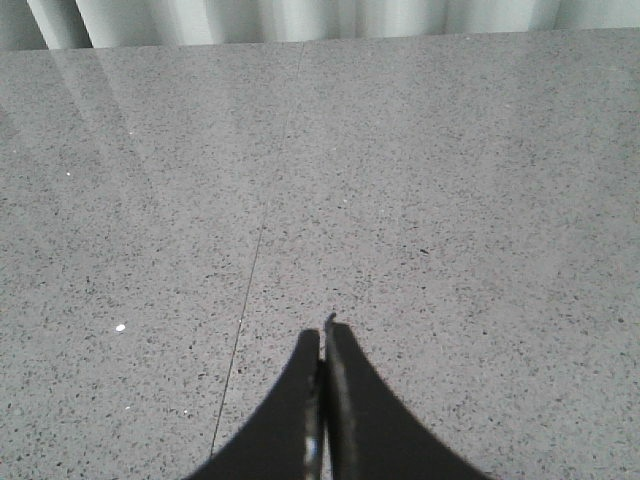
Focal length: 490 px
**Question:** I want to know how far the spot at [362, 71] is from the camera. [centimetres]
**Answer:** ~55 cm.

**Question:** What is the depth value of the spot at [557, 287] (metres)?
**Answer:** ~0.32 m.

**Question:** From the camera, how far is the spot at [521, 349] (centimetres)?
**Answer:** ~29 cm.

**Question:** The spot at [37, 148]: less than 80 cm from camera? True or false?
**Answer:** True.

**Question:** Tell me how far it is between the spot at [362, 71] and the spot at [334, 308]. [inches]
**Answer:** ~13 in.

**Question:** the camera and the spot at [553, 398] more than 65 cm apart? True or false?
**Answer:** False.

